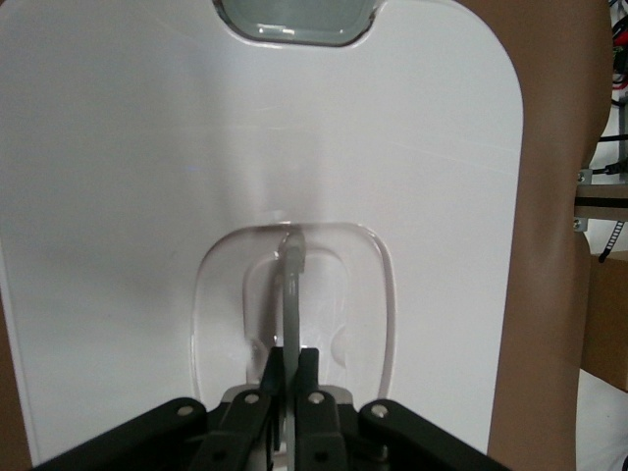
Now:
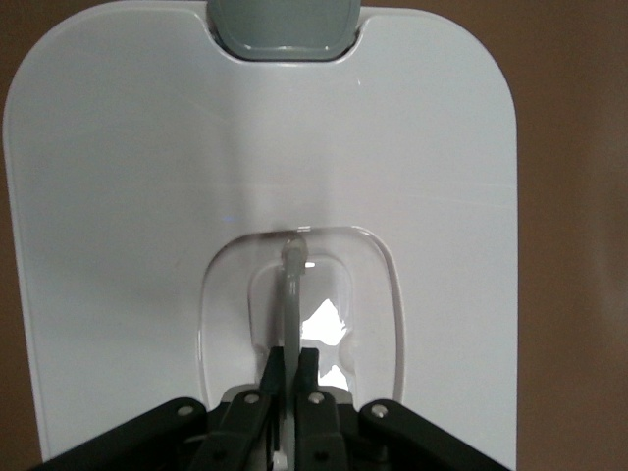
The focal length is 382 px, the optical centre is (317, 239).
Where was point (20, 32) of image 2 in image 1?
out of view
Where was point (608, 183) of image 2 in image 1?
[537, 155]
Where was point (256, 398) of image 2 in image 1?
on the gripper
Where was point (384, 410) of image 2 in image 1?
on the gripper
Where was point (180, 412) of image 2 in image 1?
on the gripper
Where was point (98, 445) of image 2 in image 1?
on the gripper
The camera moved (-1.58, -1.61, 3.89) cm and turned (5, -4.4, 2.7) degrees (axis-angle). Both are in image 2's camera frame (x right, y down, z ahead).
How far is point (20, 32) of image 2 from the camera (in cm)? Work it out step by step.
Match in image 1: out of view, so can't triangulate
Estimated depth ≈ 28.3 cm
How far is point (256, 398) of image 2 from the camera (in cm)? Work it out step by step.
Match in image 1: it moves with the camera, so can't triangulate
Estimated depth ≈ 11.8 cm
